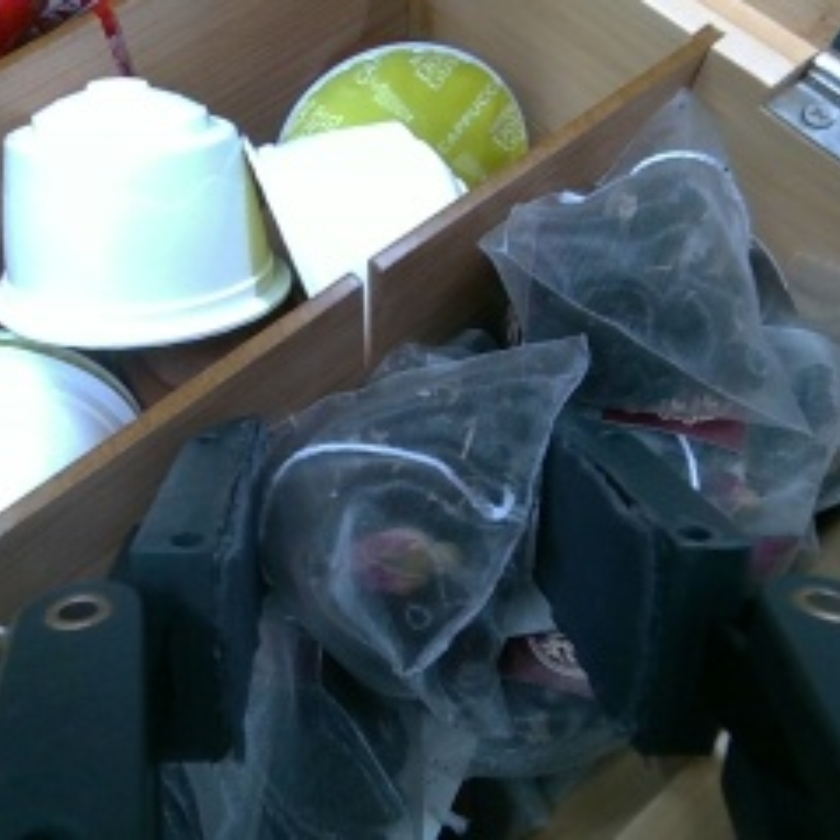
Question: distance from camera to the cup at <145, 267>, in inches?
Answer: About 4.6 inches from the camera.

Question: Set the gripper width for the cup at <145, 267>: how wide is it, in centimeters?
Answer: Looks like 4.0 centimeters.

